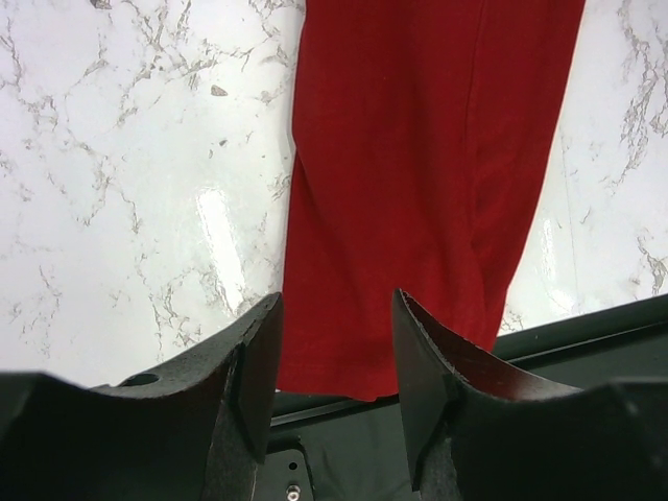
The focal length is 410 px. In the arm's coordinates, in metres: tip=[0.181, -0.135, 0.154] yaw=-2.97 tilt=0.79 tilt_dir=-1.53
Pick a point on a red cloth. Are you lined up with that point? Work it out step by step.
Red cloth: pixel (428, 99)
Going straight down, the gripper lands at: (312, 259)
Gap right in the image ~ 0.081 m
Gap up in the image ~ 0.110 m
Image right, in the arm's axes = (cos(yaw), sin(yaw)) = (cos(-2.97), sin(-2.97)) = (-0.985, -0.171)
Image up, in the arm's axes = (-sin(yaw), cos(yaw)) = (0.171, -0.985)
Move = gap right * image right + gap up * image up = 0.081 * (-0.985, -0.171) + 0.110 * (0.171, -0.985) = (-0.061, -0.122) m
Goal = tip + move = (0.181, -0.135) + (-0.061, -0.122) = (0.120, -0.257) m
Length of the move = sqrt((-0.061)**2 + (-0.122)**2) = 0.136 m
Lined up (within 0.02 m)? 0.136 >= 0.02, so no
